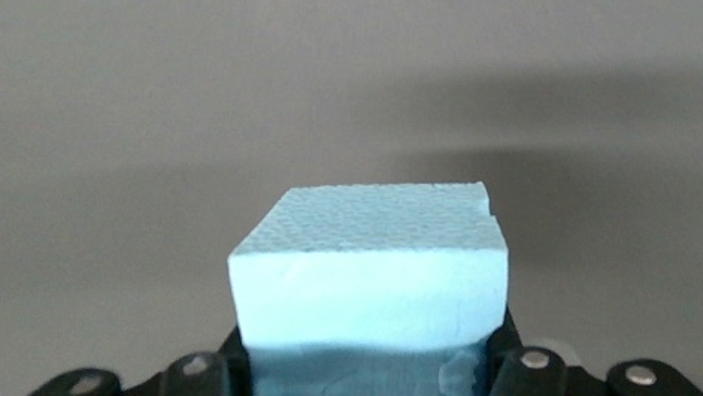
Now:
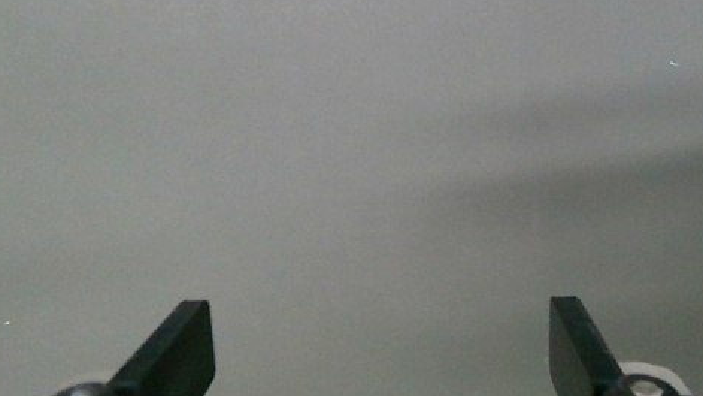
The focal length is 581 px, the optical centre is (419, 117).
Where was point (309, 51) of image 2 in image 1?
[313, 173]
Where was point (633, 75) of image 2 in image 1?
out of view
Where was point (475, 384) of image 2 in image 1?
out of view
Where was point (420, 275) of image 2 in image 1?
out of view
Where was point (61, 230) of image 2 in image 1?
out of view
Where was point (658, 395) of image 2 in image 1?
on the gripper
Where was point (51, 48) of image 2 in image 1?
out of view
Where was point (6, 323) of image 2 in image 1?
out of view
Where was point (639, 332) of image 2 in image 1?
out of view
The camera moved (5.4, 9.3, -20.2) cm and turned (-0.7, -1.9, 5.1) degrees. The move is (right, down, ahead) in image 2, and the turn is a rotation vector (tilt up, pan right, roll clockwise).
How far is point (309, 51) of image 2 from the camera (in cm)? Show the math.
Same point in image 1: (313, 173)
Lens distortion: small
Corrected for the turn = (313, 173) rotated by (0.7, 1.9, -5.1) degrees = (338, 174)
Disparity in y = 174 - 51 = 123 px
Pixels from centre = 174 - 117 = 57 px
Depth = (focal length × move down - pixels from centre × move ahead) / disparity = (581 × 9.3 - 57 × (-20.2)) / 123 = (5403.3 - (-1151.4)) / 123 = 6554.7 / 123 = 53.3 cm
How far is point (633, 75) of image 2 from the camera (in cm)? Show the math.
Same point in image 1: out of view, so can't triangulate
Depth ≈ 52.6 cm
